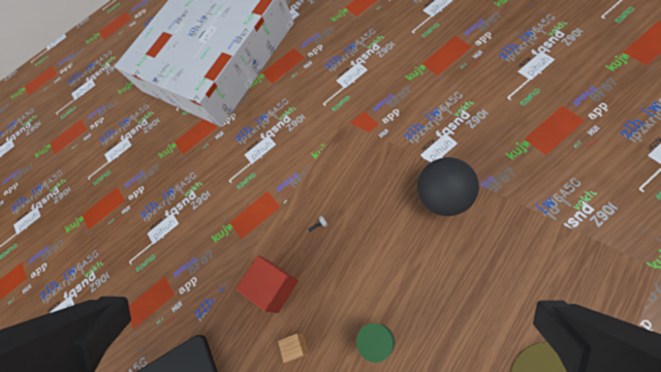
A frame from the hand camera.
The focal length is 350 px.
the cylinder at (375, 342) distance to camera:
33.6 cm
the ball at (447, 186) distance to camera:
36.5 cm
the point at (344, 71) distance to camera:
53.0 cm
